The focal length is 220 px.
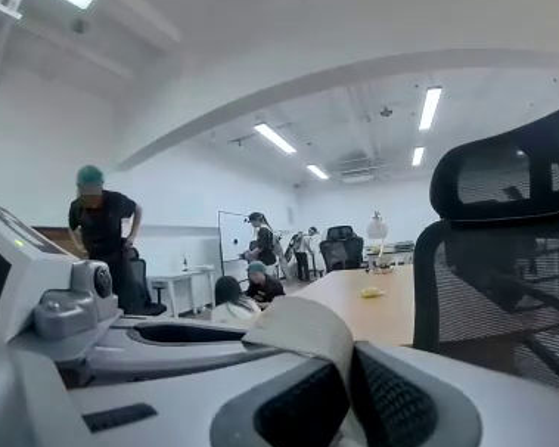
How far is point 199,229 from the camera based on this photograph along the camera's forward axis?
170.41 inches

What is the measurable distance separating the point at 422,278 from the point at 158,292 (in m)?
3.202

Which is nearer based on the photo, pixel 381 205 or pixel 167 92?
pixel 167 92

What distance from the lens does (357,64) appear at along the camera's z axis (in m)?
1.297

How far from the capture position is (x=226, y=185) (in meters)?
4.922

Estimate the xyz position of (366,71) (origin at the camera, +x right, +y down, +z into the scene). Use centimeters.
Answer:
(55.0, -110.4, 134.8)

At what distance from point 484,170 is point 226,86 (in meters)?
2.067

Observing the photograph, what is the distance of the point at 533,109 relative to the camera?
2453mm

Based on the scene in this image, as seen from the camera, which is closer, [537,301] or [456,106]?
[537,301]

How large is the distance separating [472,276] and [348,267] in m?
2.286

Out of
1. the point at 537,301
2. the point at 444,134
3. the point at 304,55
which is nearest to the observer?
the point at 537,301

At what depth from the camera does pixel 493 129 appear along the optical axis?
11.648 ft

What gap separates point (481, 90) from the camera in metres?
2.647

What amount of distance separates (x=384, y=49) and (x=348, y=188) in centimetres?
489.7

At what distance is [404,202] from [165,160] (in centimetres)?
538.8

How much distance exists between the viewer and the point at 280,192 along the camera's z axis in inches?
260.30

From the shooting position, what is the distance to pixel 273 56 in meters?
1.612

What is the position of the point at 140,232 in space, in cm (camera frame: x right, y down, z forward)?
(-210.0, 11.3, 334.3)

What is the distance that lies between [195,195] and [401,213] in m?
4.834

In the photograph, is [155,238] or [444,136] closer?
[155,238]

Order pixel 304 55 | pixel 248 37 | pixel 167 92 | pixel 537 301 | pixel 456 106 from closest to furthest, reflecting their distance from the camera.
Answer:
1. pixel 537 301
2. pixel 304 55
3. pixel 248 37
4. pixel 167 92
5. pixel 456 106

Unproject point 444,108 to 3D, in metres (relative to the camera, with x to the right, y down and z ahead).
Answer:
(3.176, -2.463, 3.442)

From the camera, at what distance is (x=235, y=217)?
15.506 ft
